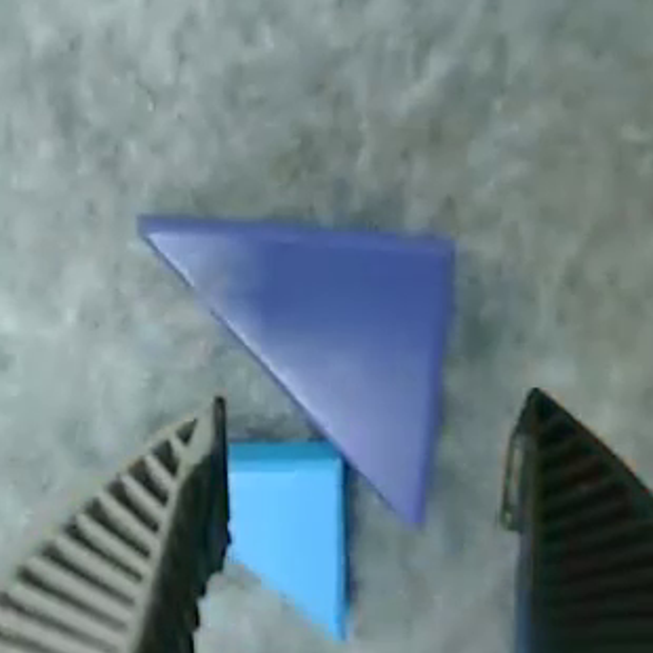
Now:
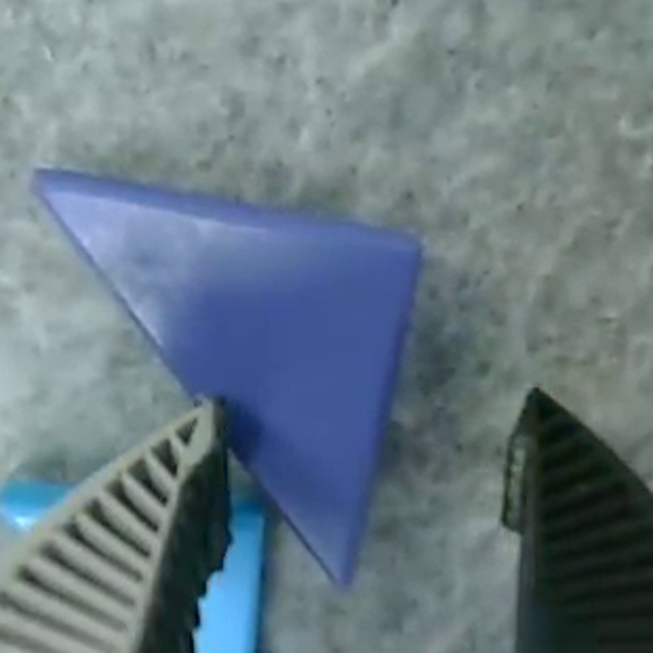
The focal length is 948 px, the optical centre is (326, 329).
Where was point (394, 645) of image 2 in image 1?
[459, 568]
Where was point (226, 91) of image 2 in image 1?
[296, 127]
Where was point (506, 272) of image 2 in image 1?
[535, 258]
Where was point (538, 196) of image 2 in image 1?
[558, 195]
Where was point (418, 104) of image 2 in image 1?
[454, 125]
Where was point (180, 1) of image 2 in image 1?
[254, 56]
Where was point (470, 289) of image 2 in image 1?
[505, 274]
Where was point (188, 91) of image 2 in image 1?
[265, 128]
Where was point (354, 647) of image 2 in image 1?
[425, 572]
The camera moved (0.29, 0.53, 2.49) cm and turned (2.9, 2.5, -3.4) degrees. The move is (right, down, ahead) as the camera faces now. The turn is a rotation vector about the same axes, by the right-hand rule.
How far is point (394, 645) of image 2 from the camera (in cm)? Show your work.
Same point in image 1: (459, 568)
Lens distortion: small
With the camera's turn undone = (459, 568) rotated by (-2.9, -2.5, 3.4) degrees = (403, 625)
Parallax in y = 625 - 645 = -20 px
Pixels from centre = 625 - 329 = 296 px
Depth = (focal length * move down - pixels from centre * move ahead) / parallax = (948 * 0.53 - 296 * 2.49) / (-20) = (502.44 - 737.04) / (-20) = -234.6 / (-20) = 11.7 cm
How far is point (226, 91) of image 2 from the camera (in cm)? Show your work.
Same point in image 1: (296, 127)
Lens distortion: small
With the camera's turn undone = (296, 127) rotated by (-2.9, -2.5, 3.4) degrees = (266, 174)
Parallax in y = 174 - 91 = 83 px
Pixels from centre = 174 - 329 = -155 px
Depth = (focal length * move down - pixels from centre * move ahead) / parallax = (948 * 0.53 - (-155) * 2.49) / 83 = (502.44 - (-385.95)) / 83 = 888.39 / 83 = 10.7 cm
